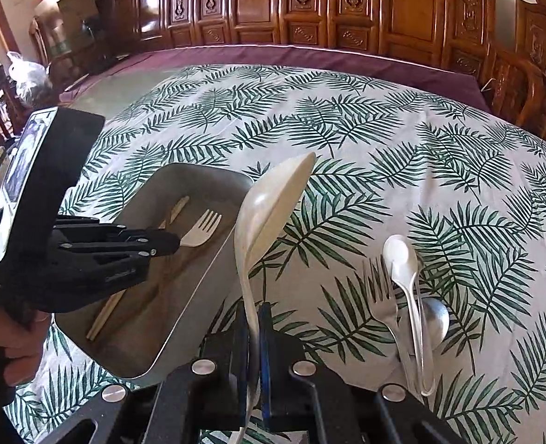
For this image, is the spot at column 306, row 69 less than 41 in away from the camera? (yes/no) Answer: yes
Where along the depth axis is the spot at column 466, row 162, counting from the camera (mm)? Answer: About 349 mm from the camera.
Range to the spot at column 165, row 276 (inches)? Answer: 10.5 in, roughly.
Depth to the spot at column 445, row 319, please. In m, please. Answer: Estimated at 0.197 m.
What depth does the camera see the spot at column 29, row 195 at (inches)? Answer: It's 3.8 in away.
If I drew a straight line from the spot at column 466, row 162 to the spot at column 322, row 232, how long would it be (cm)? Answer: roughly 26.7 cm
